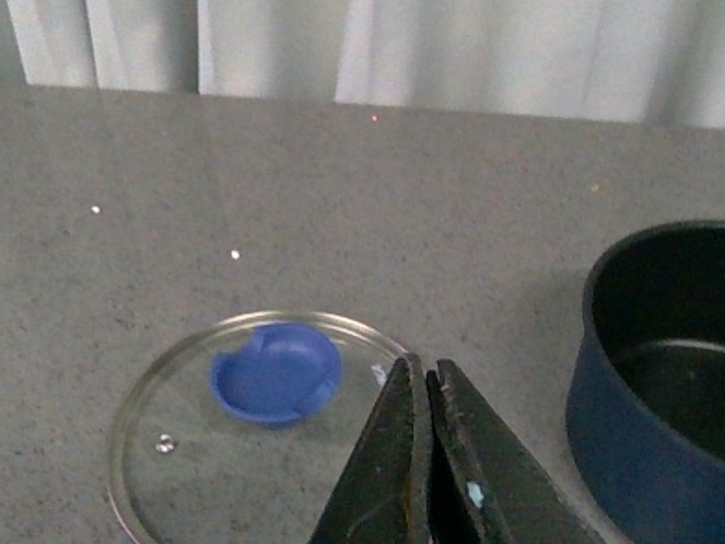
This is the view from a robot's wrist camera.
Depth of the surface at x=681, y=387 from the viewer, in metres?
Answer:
0.40
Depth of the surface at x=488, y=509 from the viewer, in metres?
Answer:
0.07
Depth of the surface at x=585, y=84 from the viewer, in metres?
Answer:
0.64
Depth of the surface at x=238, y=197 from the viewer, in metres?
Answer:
0.55
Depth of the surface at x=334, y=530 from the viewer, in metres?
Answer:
0.07
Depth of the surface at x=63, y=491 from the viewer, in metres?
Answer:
0.35
